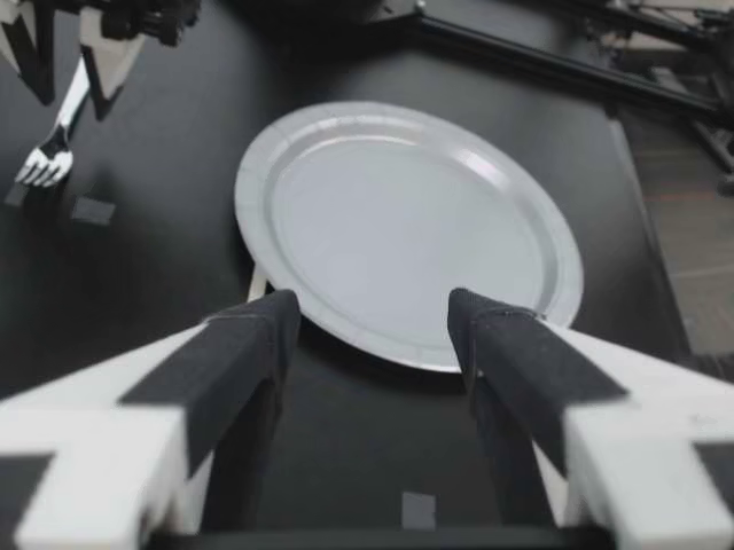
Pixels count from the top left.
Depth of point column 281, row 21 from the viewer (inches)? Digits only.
26.8

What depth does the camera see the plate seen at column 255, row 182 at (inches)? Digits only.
20.2

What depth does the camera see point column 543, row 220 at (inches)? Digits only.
23.0

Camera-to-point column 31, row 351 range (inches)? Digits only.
15.5

